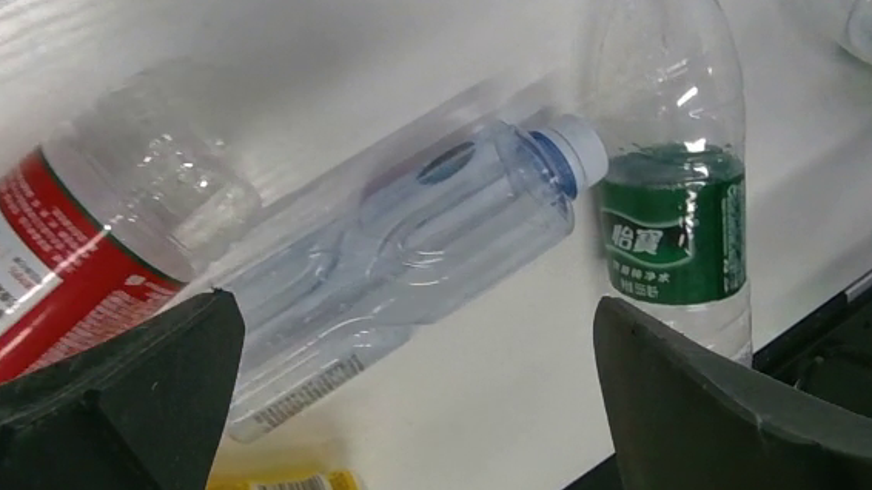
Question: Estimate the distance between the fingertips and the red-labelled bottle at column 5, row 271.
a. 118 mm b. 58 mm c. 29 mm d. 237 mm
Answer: a

